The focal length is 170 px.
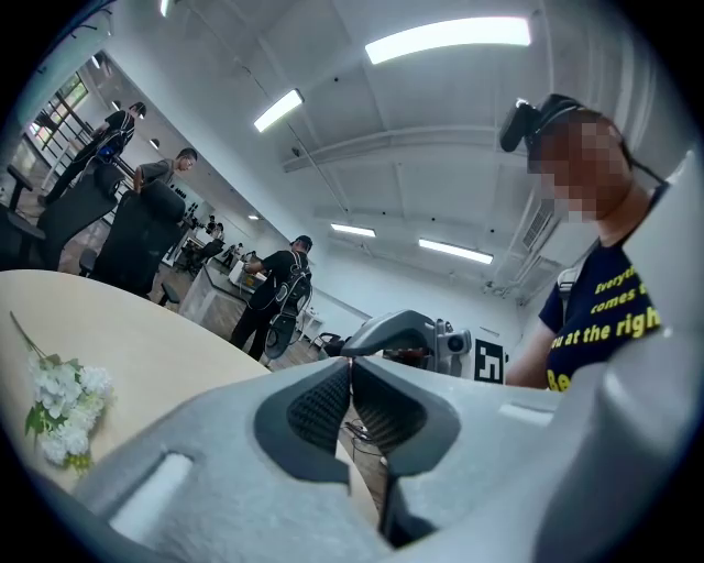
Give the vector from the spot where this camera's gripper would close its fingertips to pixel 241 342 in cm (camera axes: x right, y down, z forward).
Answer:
(-105.4, 57.4, 123.7)

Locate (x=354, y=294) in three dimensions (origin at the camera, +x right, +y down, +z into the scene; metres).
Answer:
(0.080, 0.492, 4.625)

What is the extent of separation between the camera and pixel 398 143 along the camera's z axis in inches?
79.12

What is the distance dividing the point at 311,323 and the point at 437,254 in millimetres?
3849

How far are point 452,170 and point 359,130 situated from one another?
1.58 meters

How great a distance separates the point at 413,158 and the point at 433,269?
2.79 meters

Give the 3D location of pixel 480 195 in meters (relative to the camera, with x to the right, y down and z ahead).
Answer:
(1.926, -1.227, 1.983)

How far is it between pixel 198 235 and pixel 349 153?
12.683ft

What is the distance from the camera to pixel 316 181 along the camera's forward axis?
3.62m

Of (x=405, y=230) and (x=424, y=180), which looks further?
(x=405, y=230)

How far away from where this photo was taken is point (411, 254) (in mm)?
4084

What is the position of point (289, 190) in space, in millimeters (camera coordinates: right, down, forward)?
(-1612, -2238, 3898)

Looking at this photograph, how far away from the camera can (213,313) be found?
7.418ft

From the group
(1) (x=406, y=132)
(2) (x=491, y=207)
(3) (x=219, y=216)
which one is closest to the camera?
(1) (x=406, y=132)

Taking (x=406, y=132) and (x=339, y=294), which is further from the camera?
(x=339, y=294)

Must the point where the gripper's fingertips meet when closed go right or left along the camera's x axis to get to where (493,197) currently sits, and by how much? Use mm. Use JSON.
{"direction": "right", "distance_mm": 2073}

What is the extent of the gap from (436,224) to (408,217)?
1.912 ft

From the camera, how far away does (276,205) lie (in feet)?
12.35

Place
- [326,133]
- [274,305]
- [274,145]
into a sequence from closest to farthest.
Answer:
1. [274,305]
2. [326,133]
3. [274,145]

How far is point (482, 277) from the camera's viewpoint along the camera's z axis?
10.737ft

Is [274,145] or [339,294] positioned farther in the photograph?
[339,294]

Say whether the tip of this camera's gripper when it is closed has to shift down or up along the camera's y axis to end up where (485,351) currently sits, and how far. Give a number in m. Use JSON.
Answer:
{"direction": "down", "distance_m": 0.032}

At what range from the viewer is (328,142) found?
8.517 feet

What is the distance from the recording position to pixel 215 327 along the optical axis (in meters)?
1.95

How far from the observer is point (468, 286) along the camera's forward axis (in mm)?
3527

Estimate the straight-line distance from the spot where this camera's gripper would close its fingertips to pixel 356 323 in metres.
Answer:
4.36

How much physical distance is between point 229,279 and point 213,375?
176.8 cm
